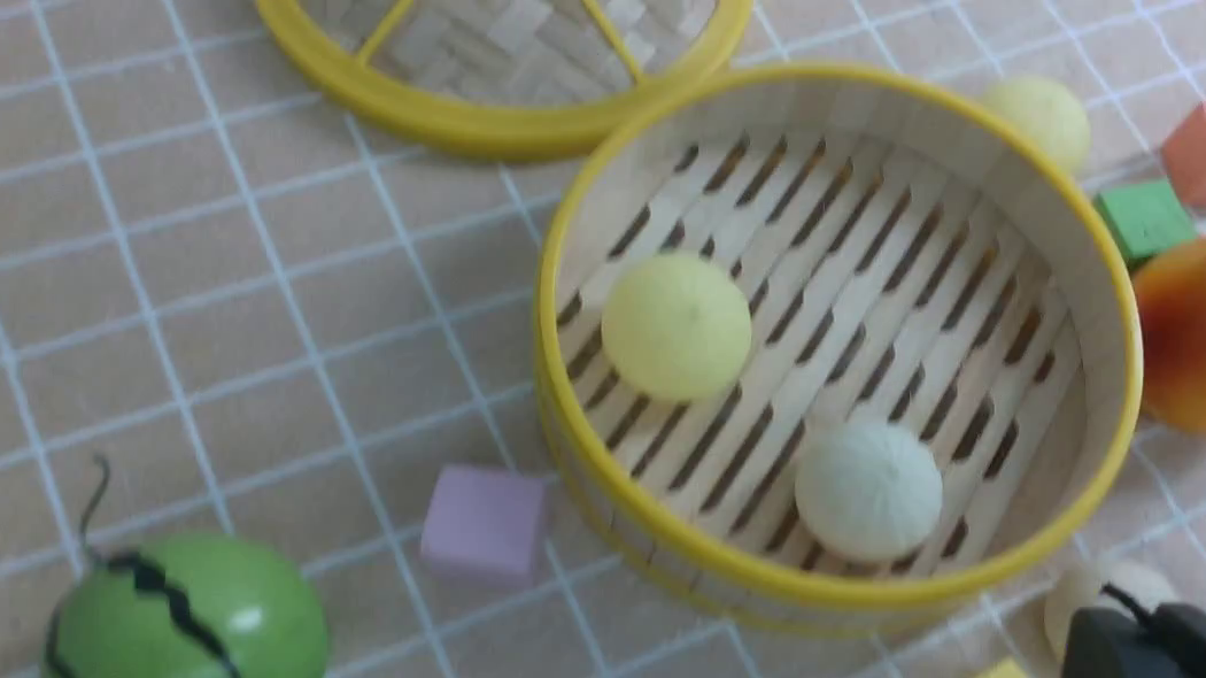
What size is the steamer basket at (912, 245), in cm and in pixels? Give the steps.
Real span ≈ 21.5 cm
Opposite edges: (538, 331), (1141, 370)
Apparent span = √((1141 − 538)² + (370 − 331)²) = 604 px
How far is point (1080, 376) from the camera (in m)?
0.397
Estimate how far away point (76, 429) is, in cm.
37.2
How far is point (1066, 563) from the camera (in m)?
0.420
